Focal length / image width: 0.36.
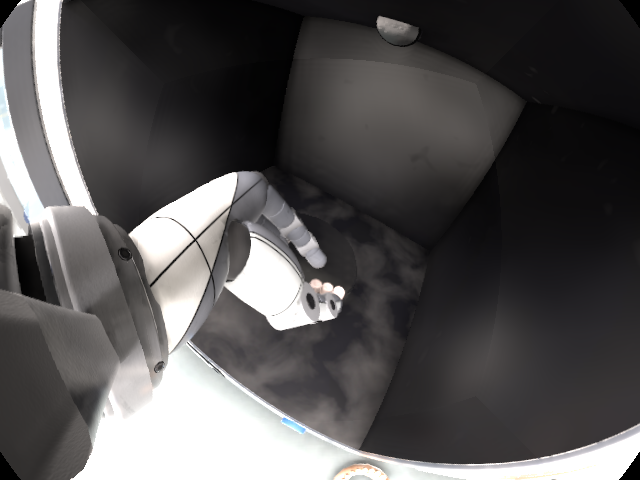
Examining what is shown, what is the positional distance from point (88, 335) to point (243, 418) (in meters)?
0.255

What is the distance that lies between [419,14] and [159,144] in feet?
0.746

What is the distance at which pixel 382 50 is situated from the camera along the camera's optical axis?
0.190m

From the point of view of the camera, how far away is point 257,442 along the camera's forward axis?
0.173 metres

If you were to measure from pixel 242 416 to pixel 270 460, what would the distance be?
0.195 ft

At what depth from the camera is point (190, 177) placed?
8.68 inches

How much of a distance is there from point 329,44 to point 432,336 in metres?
0.327

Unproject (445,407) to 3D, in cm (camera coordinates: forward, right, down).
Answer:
(8.6, 6.6, 8.8)

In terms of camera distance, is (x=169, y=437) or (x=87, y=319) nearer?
(x=87, y=319)

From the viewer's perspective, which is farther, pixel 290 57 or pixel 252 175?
pixel 290 57

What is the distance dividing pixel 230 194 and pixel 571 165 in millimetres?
178

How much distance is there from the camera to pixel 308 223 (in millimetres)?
264

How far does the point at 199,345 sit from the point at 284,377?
74mm

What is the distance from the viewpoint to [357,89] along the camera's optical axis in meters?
0.233

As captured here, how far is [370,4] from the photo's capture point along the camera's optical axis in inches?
3.84

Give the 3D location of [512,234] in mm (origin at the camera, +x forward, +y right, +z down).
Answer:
(115, 127, -4)

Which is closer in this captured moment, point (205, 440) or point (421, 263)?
point (205, 440)

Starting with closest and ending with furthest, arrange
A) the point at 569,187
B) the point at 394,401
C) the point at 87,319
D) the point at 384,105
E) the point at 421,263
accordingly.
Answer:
1. the point at 87,319
2. the point at 569,187
3. the point at 394,401
4. the point at 384,105
5. the point at 421,263

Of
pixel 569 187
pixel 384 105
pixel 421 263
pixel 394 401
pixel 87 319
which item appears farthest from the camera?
pixel 421 263

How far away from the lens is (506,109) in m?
0.159

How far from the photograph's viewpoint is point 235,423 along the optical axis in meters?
0.182

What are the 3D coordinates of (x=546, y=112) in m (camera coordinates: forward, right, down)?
(0.100, 0.181, -0.102)

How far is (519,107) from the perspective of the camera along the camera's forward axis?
149 mm
